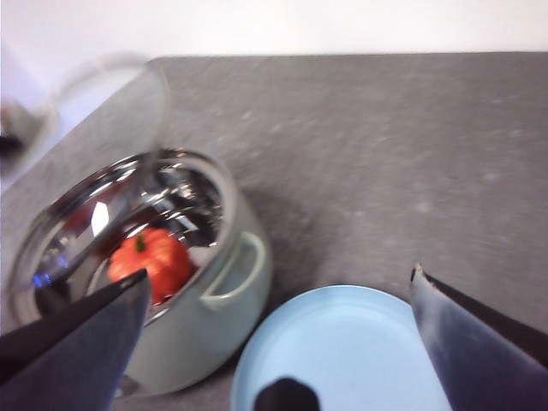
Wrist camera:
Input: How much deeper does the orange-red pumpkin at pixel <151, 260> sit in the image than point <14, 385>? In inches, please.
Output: The orange-red pumpkin at pixel <151, 260> sits 12.1 inches further back.
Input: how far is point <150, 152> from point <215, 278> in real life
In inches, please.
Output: 7.8 inches
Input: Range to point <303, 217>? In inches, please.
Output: Its depth is about 19.8 inches.
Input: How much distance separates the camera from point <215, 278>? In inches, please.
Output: Looks like 12.7 inches.
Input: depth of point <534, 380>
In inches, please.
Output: The camera is 3.0 inches from point <534, 380>.
